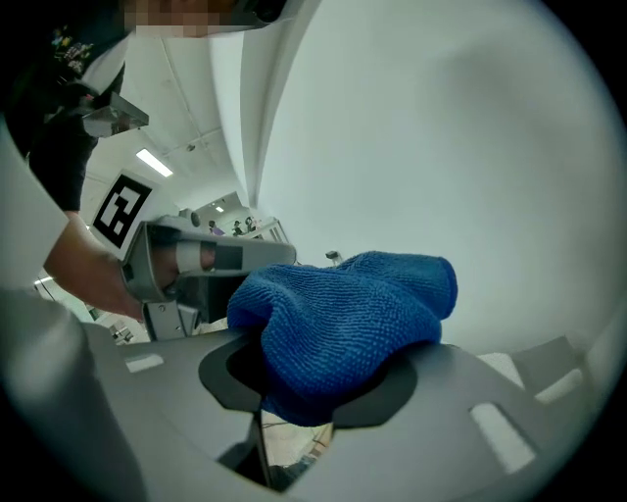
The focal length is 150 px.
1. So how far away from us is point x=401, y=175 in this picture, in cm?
Depth: 33.2 centimeters.
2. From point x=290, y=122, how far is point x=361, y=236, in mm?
684 millimeters
